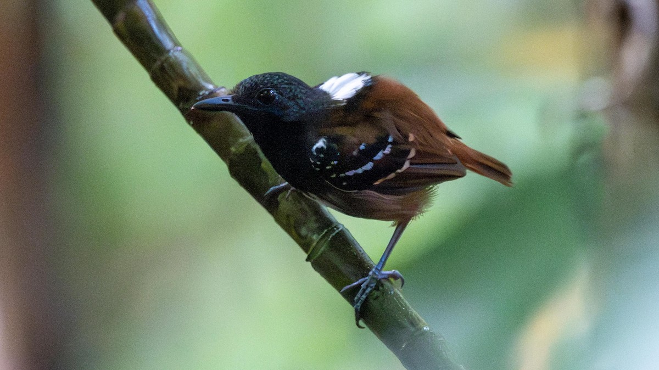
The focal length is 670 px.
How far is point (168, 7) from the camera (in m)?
0.250
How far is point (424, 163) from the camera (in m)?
0.238
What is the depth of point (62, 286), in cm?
24.6
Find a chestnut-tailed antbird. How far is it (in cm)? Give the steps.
Position in the image: (353, 148)
Opposite edges: (201, 101), (509, 185)
Size in the image = √((509 − 201)² + (185 − 101)²) = 319 px
Real size ≈ 11.2 cm
Distance = focal length × real size / size in the image = 670 × 11.2 / 319 = 23.5 cm
